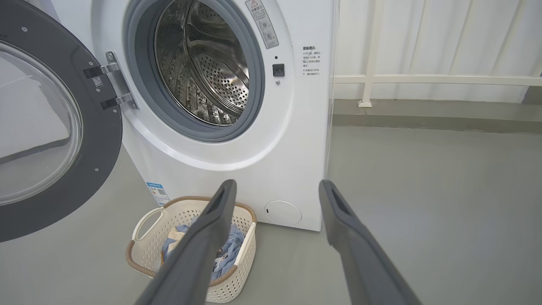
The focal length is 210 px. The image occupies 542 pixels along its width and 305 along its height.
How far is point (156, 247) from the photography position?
52.6cm

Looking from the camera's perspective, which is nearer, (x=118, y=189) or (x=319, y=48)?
(x=319, y=48)

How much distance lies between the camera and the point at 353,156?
883 mm

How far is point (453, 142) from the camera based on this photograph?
89.6 centimetres

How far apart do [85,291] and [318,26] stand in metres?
0.803

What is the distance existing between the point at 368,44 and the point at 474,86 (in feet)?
1.954

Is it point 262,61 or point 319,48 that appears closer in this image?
point 319,48

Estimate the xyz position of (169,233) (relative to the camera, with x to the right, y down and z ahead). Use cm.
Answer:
(-27.1, 21.8, 56.4)

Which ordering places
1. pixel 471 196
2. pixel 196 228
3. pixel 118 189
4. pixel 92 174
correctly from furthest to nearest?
pixel 118 189 → pixel 471 196 → pixel 92 174 → pixel 196 228

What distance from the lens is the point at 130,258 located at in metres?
0.444

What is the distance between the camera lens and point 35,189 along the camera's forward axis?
39.4cm

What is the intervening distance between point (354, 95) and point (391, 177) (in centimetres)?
58.1

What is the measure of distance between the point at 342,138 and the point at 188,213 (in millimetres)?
761

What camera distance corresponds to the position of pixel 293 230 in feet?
2.000

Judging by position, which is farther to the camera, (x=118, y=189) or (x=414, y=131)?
(x=414, y=131)

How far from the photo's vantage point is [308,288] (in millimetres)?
475

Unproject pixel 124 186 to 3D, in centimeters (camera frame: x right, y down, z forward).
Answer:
(-61.5, 14.3, 87.7)

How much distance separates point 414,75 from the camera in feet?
3.339

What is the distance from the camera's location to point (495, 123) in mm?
902

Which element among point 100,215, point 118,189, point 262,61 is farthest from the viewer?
point 118,189

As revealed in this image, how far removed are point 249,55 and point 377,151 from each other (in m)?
0.744

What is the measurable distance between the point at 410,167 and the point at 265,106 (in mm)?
672

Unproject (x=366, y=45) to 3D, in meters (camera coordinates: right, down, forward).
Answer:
(0.475, -0.525, 1.014)
